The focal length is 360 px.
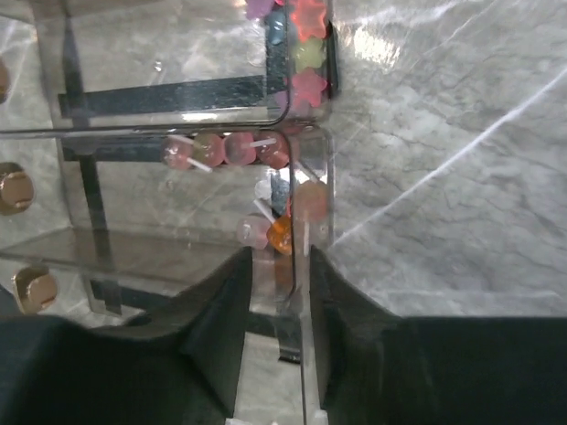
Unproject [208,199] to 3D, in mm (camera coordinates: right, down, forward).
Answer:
(-50, -9, 241)

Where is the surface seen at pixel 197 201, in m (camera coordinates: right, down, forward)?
(-0.058, -0.007, 0.244)

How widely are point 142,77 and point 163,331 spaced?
0.217 metres

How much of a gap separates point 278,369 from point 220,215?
0.381 feet

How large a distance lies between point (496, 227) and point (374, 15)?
12.2 centimetres

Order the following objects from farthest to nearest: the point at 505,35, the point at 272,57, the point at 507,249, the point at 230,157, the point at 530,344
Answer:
the point at 230,157, the point at 272,57, the point at 507,249, the point at 505,35, the point at 530,344

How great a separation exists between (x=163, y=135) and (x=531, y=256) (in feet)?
0.745

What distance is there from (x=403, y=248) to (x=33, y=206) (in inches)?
12.22

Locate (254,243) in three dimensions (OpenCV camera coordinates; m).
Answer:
(-0.018, 0.020, 0.233)

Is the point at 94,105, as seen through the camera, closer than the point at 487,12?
No

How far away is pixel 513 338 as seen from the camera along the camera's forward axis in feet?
0.105

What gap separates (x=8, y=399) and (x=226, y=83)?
0.680ft

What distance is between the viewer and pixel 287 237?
0.212m

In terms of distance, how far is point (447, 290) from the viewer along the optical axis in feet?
0.637

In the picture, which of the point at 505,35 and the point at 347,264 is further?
the point at 347,264

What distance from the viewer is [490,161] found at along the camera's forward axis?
0.171 metres

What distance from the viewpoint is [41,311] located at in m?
0.273

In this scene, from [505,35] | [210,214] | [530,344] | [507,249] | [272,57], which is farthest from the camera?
[210,214]

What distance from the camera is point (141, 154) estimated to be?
0.832 ft

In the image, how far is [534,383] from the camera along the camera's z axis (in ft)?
0.097

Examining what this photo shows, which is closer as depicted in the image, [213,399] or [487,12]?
[213,399]

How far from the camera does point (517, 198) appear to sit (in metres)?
0.170

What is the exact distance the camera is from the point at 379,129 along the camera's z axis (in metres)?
0.188
